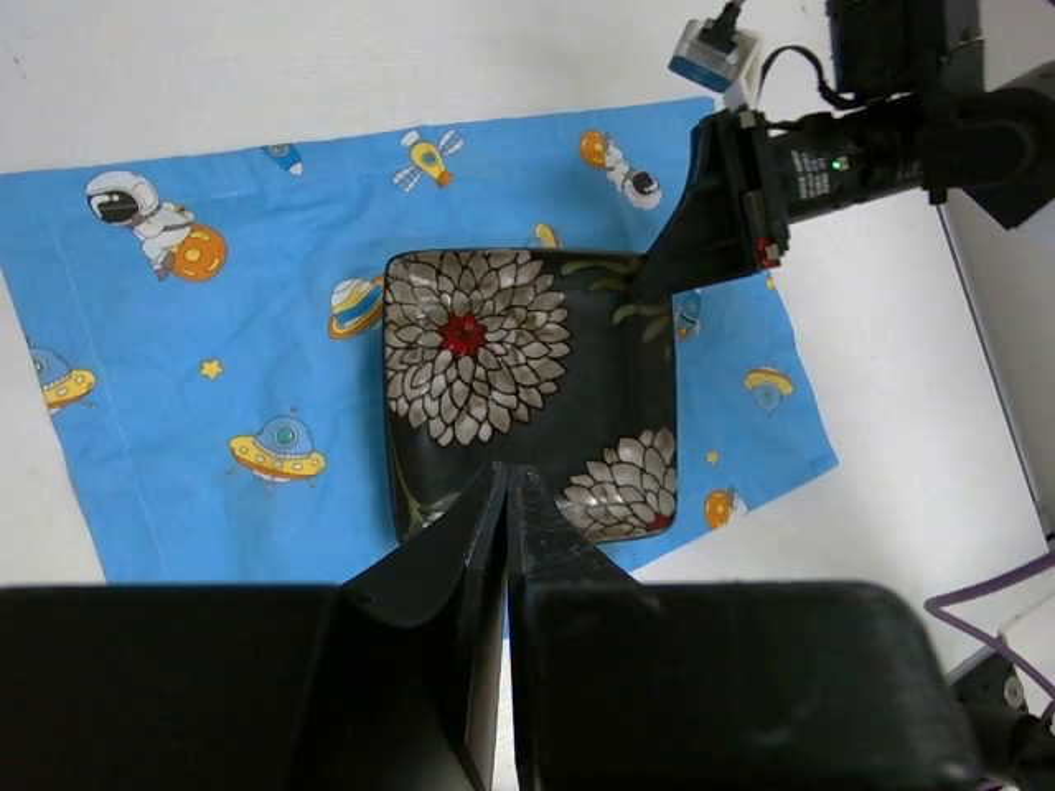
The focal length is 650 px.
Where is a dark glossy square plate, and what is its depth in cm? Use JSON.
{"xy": [521, 358], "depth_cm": 43.8}
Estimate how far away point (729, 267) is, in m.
0.418
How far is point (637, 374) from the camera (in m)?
0.458
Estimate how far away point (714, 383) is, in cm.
54.3
